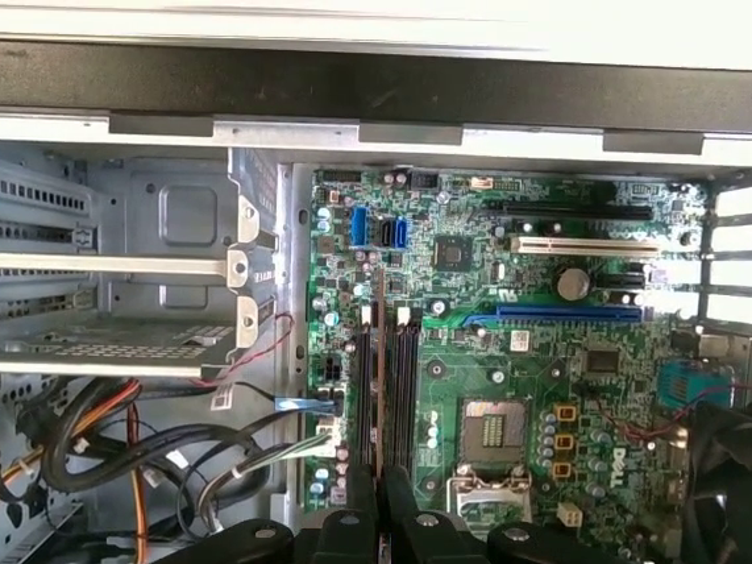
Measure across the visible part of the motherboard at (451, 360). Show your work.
True size ≈ 23.7 cm
Opposite edges: (308, 355), (707, 370)
Size in pixels = sqrt((707 - 308)^2 + (370 - 355)^2) = 399 px
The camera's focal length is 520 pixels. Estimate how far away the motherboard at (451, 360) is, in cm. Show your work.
Depth = focal length * true size / size in pixels = 520 * 23.7 / 399 = 30.9 cm
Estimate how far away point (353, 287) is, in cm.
31.2
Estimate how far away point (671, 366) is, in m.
0.320
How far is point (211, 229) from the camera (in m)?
0.324
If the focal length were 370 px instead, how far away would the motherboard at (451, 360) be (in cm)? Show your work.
Depth = focal length * true size / size in pixels = 370 * 23.7 / 399 = 22.0 cm
